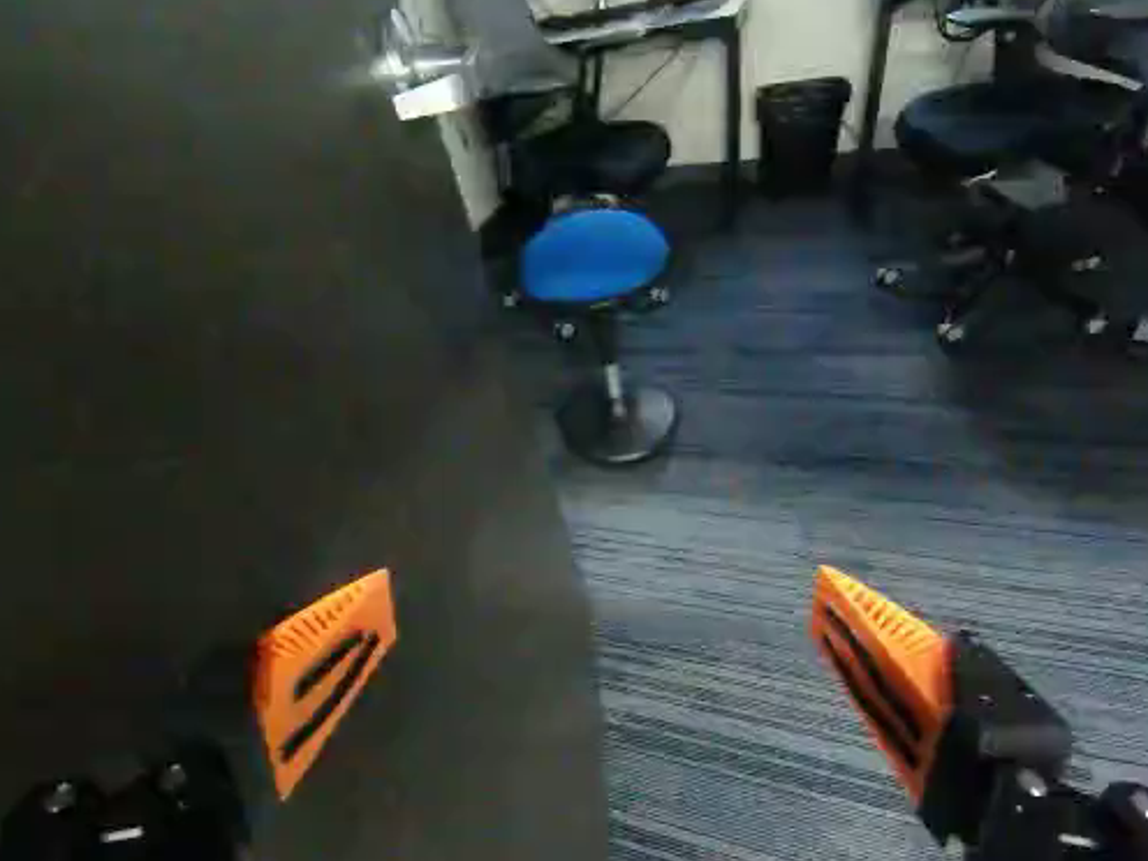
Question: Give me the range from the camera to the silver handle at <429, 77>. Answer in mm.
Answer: Roughly 330 mm

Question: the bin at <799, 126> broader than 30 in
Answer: No

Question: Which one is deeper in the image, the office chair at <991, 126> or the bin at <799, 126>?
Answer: The bin

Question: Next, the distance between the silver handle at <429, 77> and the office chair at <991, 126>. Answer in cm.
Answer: Roughly 158.3 cm

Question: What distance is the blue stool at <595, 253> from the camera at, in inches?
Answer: Roughly 44.7 in

